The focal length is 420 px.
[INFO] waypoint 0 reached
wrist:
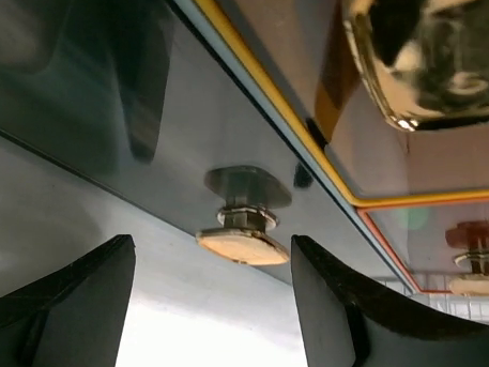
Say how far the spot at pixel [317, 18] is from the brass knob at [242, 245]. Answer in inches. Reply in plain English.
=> Taking depth into account, the spot at pixel [317, 18] and the brass knob at [242, 245] are 3.9 in apart.
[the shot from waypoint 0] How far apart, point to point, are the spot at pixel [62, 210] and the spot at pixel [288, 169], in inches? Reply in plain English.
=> The estimated distance from the spot at pixel [288, 169] to the spot at pixel [62, 210] is 3.0 in.
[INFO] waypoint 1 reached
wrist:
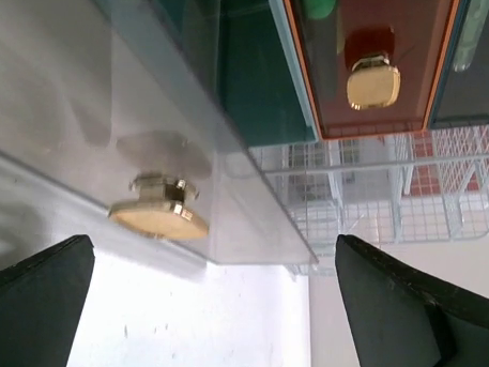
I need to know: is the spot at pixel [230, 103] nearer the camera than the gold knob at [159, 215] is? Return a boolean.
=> false
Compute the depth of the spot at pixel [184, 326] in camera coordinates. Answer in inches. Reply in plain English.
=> From the viewpoint of this photo, the spot at pixel [184, 326] is 9.3 in away.
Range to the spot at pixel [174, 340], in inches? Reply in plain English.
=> The distance from the camera to the spot at pixel [174, 340] is 8.8 in.
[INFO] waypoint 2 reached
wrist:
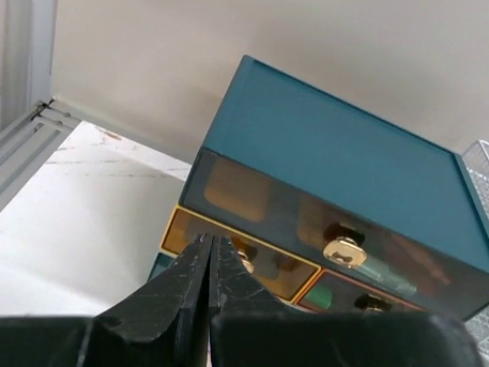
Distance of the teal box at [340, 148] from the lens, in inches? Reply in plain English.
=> From the lens, the teal box at [340, 148] is about 18.2 in away.
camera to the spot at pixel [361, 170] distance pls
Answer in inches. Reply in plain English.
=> The camera sees the spot at pixel [361, 170] at a depth of 17.5 in.
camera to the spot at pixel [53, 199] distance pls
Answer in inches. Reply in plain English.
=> The spot at pixel [53, 199] is at a depth of 21.7 in.
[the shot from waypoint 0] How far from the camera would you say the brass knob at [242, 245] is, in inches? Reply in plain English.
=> Along the camera's viewing axis, the brass knob at [242, 245] is 5.9 in out.
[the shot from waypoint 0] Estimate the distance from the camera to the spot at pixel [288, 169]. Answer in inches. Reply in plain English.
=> The camera sees the spot at pixel [288, 169] at a depth of 4.6 in.
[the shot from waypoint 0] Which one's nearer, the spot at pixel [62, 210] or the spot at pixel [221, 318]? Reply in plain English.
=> In the depth comparison of the spot at pixel [62, 210] and the spot at pixel [221, 318], the closer one is the spot at pixel [62, 210].
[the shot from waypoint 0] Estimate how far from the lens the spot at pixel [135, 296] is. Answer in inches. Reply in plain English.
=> From where the picture was taken, the spot at pixel [135, 296] is about 6.3 in away.
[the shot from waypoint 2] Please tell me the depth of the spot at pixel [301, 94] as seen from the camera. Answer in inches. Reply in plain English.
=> As far as I can tell, the spot at pixel [301, 94] is 20.6 in from the camera.
